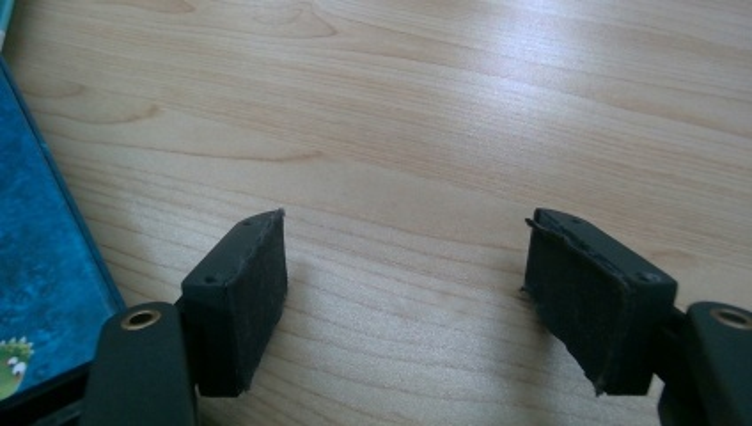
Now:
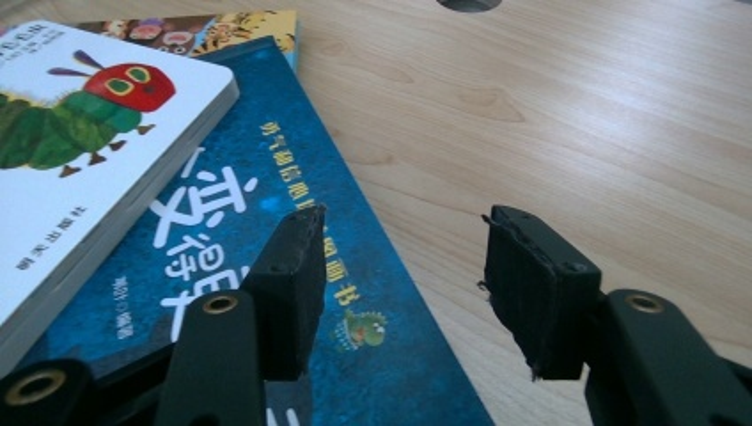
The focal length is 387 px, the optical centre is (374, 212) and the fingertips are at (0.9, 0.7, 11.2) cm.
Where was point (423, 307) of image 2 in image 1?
[105, 311]
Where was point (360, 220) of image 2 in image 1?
[23, 194]
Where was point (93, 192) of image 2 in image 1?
out of view
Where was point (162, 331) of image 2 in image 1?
out of view
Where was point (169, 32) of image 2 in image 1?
out of view
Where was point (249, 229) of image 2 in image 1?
out of view
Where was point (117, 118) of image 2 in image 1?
out of view
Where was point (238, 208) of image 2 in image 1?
out of view
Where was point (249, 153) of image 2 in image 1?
out of view
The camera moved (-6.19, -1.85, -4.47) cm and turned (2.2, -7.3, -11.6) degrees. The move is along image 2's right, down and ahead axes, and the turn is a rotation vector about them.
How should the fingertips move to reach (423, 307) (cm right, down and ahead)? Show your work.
Match in image 1: (105, 311)
Lens distortion: small
Corrected for the turn = (105, 311) rotated by (-2.2, 7.3, 11.6) degrees = (156, 271)
Shift in x = 156 - 423 = -267 px
Pixels from centre = 156 - 374 = -218 px
Depth = (focal length * move right - pixels from centre * move ahead) / shift = (387 * (-6.19) - (-218) * (-4.47)) / (-267) = (-2395.53 - 974.46) / (-267) = -3369.99 / (-267) = 12.6 cm
Right of the camera = (x - centre x) * depth / focal length = (423 - 374) * 12.6 / 387 = 1.6 cm
Down from the camera = (y - centre y) * depth / focal length = (307 - 212) * 12.6 / 387 = 3.1 cm
Offset = (right, down, depth) - fingertips = (1.6, 3.1, 12.6) - (0.9, 0.7, 11.2) = (0.7, 2.4, 1.4) cm
Between the fingers? no
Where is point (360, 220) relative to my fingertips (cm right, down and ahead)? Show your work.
Match in image 1: (23, 194)
Lens distortion: small
Corrected for the turn = (23, 194) rotated by (-2.2, 7.3, 11.6) degrees = (113, 151)
Shift in x = 113 - 360 = -247 px
Pixels from centre = 113 - 374 = -261 px
Depth = (focal length * move right - pixels from centre * move ahead) / shift = (387 * (-6.19) - (-261) * (-4.47)) / (-247) = (-2395.53 - 1166.67) / (-247) = -3562.2 / (-247) = 14.4 cm
Right of the camera = (x - centre x) * depth / focal length = (360 - 374) * 14.4 / 387 = -0.5 cm
Down from the camera = (y - centre y) * depth / focal length = (220 - 212) * 14.4 / 387 = 0.3 cm
Offset = (right, down, depth) - fingertips = (-0.5, 0.3, 14.4) - (0.9, 0.7, 11.2) = (-1.4, -0.4, 3.2) cm
Between the fingers? no
